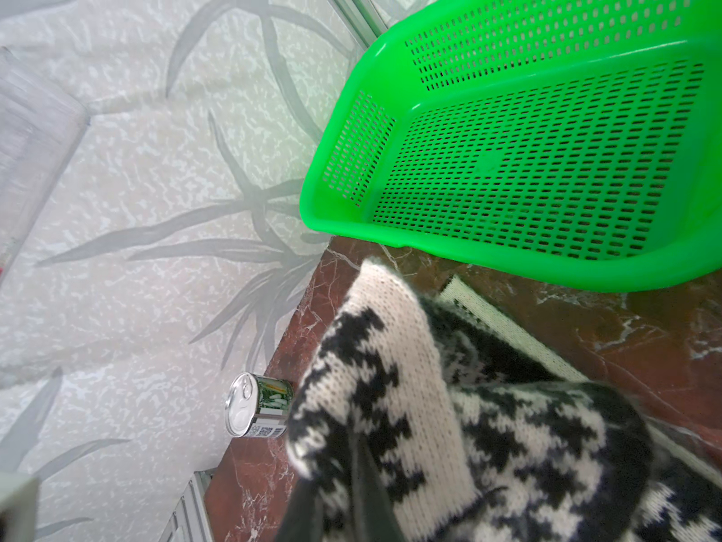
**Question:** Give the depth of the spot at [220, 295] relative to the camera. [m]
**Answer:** 0.445 m

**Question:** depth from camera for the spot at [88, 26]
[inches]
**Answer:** 11.1 in

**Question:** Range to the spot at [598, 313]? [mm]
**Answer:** 246 mm

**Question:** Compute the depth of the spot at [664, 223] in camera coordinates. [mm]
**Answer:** 236 mm

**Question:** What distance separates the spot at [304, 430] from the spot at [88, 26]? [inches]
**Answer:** 16.7 in

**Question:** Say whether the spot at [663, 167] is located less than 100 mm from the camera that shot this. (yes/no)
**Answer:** No

